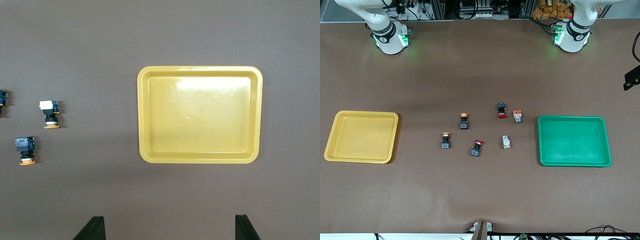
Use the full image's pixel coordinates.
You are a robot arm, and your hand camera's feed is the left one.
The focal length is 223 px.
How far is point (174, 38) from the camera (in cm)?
59.5
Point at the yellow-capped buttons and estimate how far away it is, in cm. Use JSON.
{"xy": [26, 149], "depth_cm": 62.8}
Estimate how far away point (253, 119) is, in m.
0.61
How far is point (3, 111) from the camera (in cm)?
64.2
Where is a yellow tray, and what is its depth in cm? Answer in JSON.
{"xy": [198, 70], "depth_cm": 58.8}
